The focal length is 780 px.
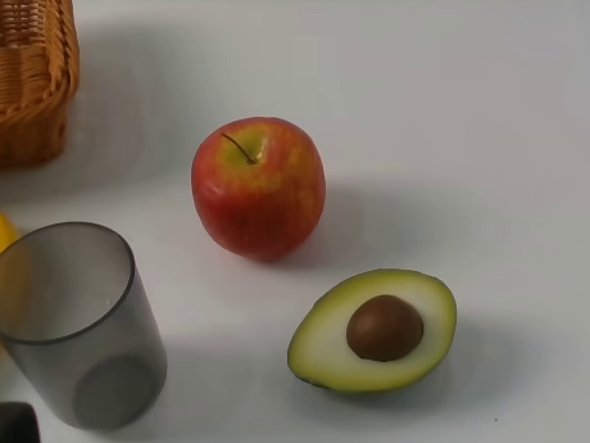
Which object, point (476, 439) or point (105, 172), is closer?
point (476, 439)

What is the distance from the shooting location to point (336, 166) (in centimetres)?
54.2

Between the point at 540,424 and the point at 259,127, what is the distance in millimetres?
226

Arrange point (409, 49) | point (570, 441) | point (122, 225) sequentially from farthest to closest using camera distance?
point (409, 49), point (122, 225), point (570, 441)

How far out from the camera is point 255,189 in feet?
1.434

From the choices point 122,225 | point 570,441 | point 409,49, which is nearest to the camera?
point 570,441

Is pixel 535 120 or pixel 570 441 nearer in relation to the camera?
pixel 570 441

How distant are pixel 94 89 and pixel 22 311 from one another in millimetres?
281

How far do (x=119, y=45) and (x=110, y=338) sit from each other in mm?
368

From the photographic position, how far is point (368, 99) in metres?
0.586

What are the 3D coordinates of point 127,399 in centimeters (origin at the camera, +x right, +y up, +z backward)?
(-8.5, -9.0, -40.1)

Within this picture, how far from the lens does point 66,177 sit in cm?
55.5

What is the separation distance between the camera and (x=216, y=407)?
1.389ft

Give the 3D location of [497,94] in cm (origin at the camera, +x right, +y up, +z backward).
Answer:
(15.0, 9.4, -57.8)

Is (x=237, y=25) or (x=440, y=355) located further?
(x=237, y=25)

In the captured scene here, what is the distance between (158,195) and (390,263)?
0.168m

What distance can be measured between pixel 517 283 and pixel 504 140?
126 millimetres

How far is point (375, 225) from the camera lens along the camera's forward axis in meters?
0.502

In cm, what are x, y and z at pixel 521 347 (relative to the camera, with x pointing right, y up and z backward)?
(12.6, -7.0, -43.3)

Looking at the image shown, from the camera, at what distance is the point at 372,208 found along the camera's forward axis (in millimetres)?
511

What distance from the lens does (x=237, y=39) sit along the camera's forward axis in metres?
0.651

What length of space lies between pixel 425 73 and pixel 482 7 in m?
0.103

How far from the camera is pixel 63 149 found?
56.8 cm
